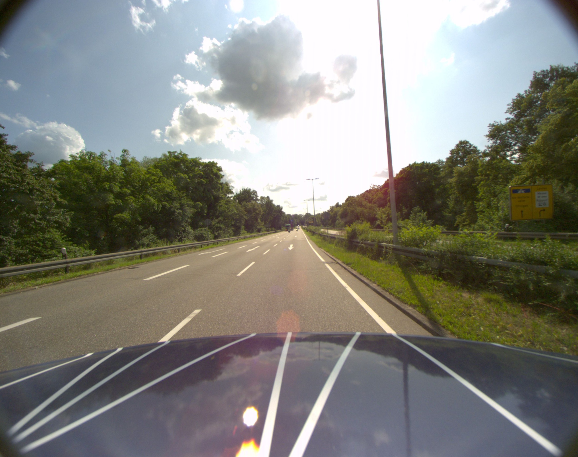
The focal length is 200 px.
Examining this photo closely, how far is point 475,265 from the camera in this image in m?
3.96

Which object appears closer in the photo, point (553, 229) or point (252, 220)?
point (553, 229)

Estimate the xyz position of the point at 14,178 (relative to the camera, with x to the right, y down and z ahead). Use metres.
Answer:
(-12.47, -2.36, 9.19)

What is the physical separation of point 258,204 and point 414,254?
52431mm

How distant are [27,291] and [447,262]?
41.0 feet

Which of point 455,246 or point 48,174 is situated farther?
point 48,174

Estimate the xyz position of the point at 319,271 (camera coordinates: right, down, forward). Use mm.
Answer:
(1150, 1596, 7893)

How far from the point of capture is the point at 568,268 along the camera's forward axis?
9.41 ft

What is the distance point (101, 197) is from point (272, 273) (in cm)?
1774

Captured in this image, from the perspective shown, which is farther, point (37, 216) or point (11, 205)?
point (37, 216)

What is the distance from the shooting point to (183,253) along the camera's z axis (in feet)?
56.5

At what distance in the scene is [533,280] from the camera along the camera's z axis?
9.99 ft

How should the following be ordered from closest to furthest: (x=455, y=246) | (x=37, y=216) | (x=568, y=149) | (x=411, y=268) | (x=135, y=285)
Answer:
(x=455, y=246), (x=411, y=268), (x=135, y=285), (x=37, y=216), (x=568, y=149)

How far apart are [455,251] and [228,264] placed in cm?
906

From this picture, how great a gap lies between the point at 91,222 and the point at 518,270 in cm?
2494

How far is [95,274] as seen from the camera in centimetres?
915

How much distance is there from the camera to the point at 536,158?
18451mm

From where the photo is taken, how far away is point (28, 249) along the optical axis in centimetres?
948

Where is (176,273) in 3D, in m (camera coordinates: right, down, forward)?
(-5.01, 1.85, 8.94)

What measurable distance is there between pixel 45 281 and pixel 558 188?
2936cm

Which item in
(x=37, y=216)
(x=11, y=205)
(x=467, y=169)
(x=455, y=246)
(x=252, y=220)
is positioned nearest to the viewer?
(x=455, y=246)

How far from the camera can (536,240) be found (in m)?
11.6

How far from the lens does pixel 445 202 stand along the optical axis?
161ft
